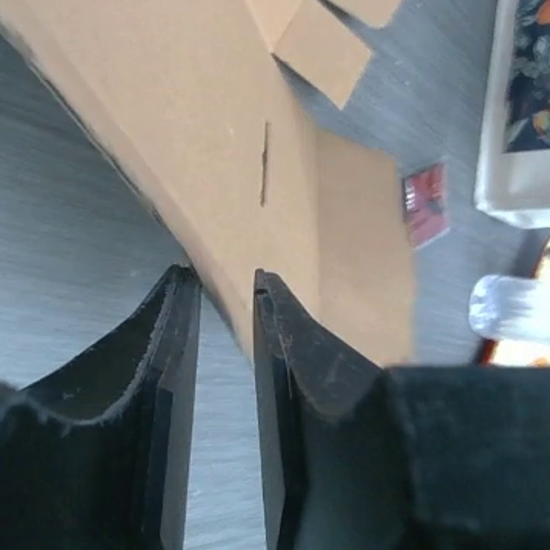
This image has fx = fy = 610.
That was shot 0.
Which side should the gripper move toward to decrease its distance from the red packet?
right
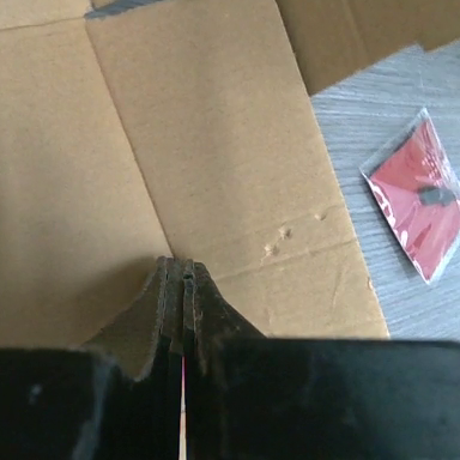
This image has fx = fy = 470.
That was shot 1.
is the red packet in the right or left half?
right
